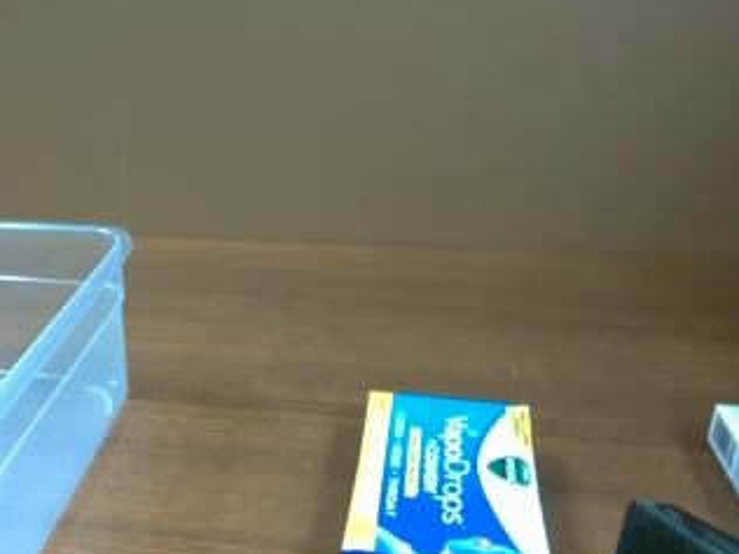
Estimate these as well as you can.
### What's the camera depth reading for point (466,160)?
about 602 mm

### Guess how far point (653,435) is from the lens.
about 426 mm

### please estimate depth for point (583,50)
about 561 mm

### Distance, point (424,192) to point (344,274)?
about 95 mm

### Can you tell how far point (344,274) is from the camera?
about 585 mm

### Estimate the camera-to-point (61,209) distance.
about 626 mm

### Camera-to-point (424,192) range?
about 615 mm

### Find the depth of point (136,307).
about 528 mm

